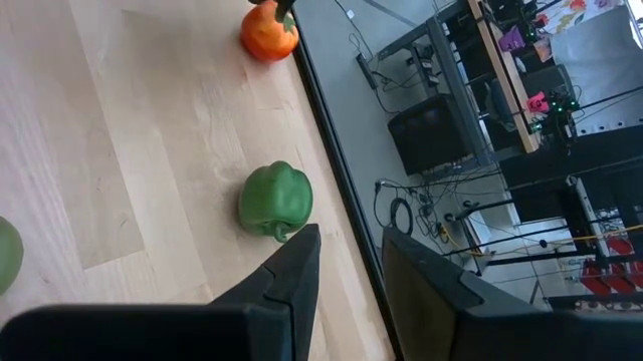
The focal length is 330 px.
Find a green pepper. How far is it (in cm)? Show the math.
Pixel: (275, 200)
Edge pixels: (265, 235), (288, 164)
Apparent size = √((288 − 265)² + (235 − 164)²) = 75 px
True size ≈ 8.2 cm
Depth = focal length × true size / apparent size = 330 × 8.2 / 75 = 36.1 cm
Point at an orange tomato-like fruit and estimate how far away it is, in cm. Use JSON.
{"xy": [268, 35], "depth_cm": 43.6}
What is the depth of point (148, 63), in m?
0.348
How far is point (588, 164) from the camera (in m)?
3.432
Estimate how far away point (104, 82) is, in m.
0.310
